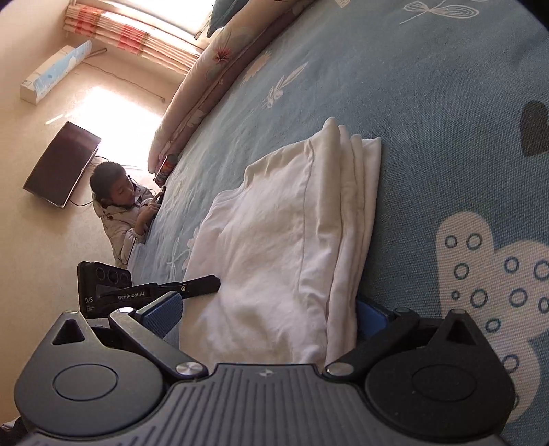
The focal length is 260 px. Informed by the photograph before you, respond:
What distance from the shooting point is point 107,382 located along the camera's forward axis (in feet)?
0.147

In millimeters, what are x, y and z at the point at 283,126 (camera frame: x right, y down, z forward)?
(23, -149, 325)

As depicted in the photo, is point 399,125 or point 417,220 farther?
point 399,125

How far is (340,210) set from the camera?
15.6cm

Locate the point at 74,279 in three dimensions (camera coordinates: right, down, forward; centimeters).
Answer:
(-146.7, 33.3, 153.7)

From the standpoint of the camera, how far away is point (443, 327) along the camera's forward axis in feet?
0.219

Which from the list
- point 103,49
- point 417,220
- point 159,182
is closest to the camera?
point 417,220

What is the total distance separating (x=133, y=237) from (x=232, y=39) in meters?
0.920

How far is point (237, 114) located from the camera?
564 mm

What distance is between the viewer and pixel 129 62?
2.168 m

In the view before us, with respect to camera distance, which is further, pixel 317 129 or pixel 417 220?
pixel 317 129

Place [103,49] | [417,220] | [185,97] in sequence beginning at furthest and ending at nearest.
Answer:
[103,49], [185,97], [417,220]

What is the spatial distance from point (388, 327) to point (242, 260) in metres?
0.160

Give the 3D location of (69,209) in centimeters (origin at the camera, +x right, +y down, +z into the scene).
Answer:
(-157.9, -21.3, 160.5)

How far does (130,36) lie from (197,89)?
80.57 inches

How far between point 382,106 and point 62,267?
215.5 centimetres

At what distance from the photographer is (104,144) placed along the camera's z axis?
1.888 m

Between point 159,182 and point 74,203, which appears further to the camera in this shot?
point 74,203

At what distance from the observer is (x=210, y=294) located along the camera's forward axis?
25.7cm

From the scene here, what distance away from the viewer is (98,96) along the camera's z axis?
191.9cm

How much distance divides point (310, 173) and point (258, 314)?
11.2cm

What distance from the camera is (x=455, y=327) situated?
69mm

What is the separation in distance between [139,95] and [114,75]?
1.490ft
